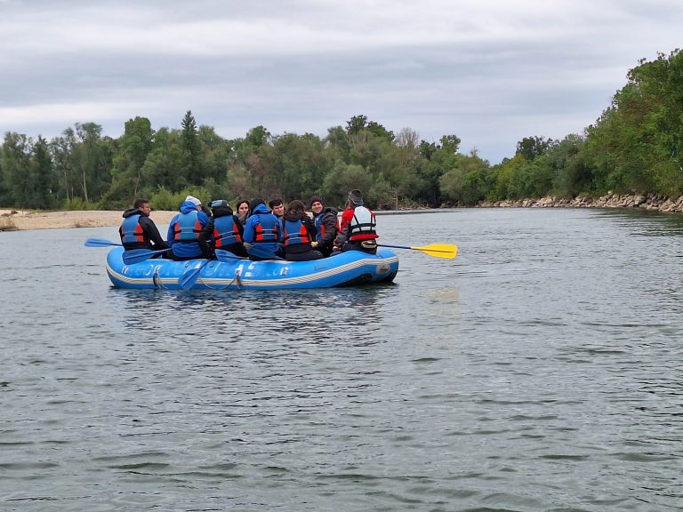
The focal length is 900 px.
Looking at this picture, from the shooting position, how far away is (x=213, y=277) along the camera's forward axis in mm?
17306

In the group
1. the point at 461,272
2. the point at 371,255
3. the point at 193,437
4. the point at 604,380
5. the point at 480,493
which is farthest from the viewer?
the point at 461,272

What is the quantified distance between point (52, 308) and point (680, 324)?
10548mm

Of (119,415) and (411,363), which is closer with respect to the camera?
(119,415)

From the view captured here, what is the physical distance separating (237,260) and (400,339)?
6631mm

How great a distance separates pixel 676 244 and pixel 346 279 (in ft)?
45.9

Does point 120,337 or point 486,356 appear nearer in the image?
point 486,356

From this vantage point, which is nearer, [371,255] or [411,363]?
[411,363]

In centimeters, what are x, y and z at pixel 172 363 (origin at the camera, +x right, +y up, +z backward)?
(-192, -122, -1029)

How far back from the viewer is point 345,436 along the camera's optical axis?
706 centimetres

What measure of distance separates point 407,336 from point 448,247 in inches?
321

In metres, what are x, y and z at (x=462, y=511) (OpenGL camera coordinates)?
(0.73, -1.55, -5.47)

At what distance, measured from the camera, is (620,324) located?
473 inches

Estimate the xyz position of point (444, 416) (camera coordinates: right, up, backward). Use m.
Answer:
(0.85, -1.34, -7.51)

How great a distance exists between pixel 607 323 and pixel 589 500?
7.04 metres

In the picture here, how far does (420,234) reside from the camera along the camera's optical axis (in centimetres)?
4248

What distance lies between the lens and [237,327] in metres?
12.8

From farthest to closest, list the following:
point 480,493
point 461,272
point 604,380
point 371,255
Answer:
point 461,272 → point 371,255 → point 604,380 → point 480,493

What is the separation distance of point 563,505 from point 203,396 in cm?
409

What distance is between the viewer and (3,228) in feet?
195

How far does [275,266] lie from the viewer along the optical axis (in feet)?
55.5

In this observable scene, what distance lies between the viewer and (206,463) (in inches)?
255

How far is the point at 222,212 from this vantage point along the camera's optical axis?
17.5 meters
